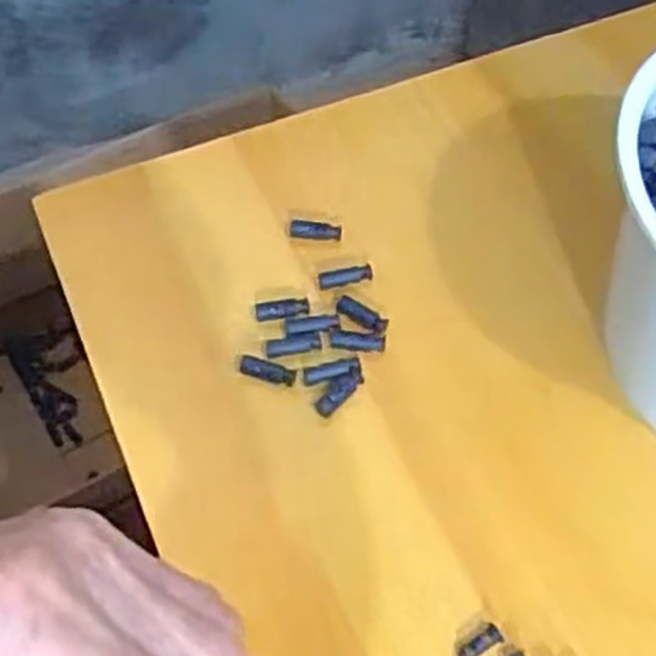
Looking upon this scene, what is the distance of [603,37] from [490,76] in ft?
0.251

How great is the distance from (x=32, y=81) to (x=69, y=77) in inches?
1.64

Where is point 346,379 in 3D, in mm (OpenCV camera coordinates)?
(8, 21, 390)

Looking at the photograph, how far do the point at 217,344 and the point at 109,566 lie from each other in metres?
0.199

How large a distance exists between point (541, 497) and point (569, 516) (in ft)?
0.040

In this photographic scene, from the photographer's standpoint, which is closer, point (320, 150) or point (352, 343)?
point (352, 343)

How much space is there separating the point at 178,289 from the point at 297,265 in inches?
2.15

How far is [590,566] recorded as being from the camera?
1.180ft

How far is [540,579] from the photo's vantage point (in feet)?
1.169

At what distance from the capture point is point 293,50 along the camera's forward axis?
42.01 inches

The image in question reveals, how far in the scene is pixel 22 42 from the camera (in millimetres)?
955

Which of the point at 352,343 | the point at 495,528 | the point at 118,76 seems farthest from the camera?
the point at 118,76

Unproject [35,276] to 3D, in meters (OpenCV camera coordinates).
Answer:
(-0.267, -0.048, 0.854)

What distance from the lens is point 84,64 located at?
101.0 centimetres

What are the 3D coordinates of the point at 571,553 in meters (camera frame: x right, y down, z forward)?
(0.091, 0.083, 0.362)

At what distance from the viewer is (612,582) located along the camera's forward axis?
358mm

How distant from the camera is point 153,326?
40.7 centimetres

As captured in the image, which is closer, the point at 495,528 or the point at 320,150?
the point at 495,528

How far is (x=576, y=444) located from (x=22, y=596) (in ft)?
0.832

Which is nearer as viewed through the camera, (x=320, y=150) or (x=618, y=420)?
(x=618, y=420)

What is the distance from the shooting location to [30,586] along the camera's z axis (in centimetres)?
18.8

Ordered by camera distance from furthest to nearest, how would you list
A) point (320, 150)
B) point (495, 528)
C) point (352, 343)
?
point (320, 150) > point (352, 343) > point (495, 528)

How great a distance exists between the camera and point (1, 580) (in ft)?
0.611
